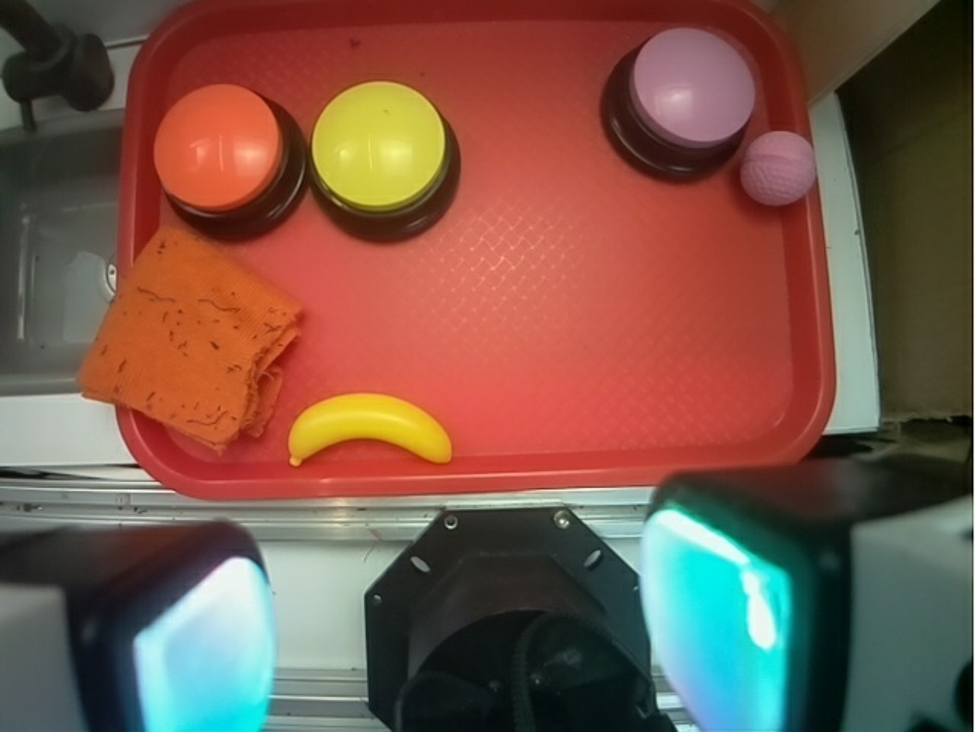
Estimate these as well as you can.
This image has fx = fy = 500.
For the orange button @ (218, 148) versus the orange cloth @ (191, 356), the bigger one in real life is the orange cloth.
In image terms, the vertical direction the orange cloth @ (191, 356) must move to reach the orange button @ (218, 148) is up.
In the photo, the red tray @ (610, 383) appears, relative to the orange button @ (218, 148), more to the right.
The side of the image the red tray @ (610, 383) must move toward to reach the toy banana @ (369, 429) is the left.
